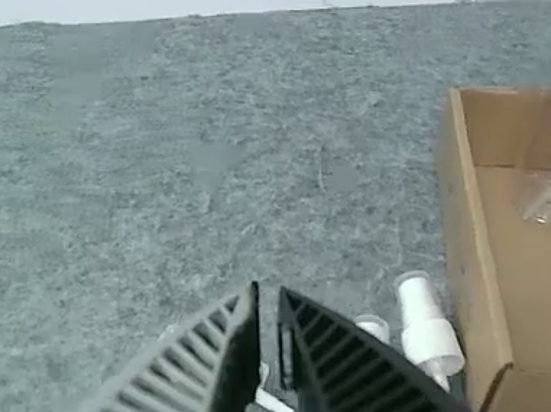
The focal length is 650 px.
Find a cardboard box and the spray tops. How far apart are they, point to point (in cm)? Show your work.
Cardboard box: at (475, 278), depth ≈ 25.5 cm
Spray tops: at (427, 328), depth ≈ 26.3 cm
Difference in the image plane ≈ 2.8 cm
Depth difference = 26.3 − 25.5 = 0.8 cm
Total distance = √(difference in the image plane² + depth difference²) = √(2.8² + 0.8²) = 2.9 cm
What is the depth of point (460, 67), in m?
0.438
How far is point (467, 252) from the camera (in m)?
0.267
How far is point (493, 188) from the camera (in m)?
0.350
